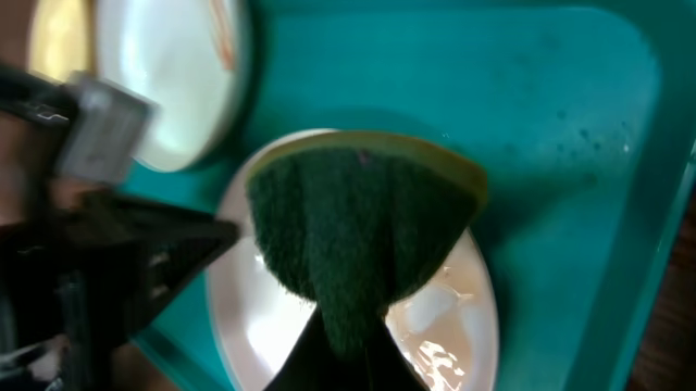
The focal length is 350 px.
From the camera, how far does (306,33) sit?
22.2 centimetres

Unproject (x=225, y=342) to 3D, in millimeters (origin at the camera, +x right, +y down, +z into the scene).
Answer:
(-85, 106, 250)

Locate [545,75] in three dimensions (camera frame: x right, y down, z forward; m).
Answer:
(0.086, -0.051, 0.150)

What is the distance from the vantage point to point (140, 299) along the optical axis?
0.170 metres

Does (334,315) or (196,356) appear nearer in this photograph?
(334,315)

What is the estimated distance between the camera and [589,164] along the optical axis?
14.1cm

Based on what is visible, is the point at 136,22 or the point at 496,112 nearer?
the point at 496,112

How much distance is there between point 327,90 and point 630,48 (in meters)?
0.144

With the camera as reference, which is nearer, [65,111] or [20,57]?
[65,111]

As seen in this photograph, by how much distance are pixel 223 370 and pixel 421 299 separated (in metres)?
0.188

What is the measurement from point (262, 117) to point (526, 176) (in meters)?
0.171

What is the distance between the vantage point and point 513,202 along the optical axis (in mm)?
158

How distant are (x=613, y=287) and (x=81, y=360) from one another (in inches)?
8.86

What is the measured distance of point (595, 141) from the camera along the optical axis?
14.0cm

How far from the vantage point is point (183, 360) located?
1.000ft

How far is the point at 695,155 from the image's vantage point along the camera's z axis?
11.7 centimetres

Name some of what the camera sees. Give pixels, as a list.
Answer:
- sponge (359, 222)

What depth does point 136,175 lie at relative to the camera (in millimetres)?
345
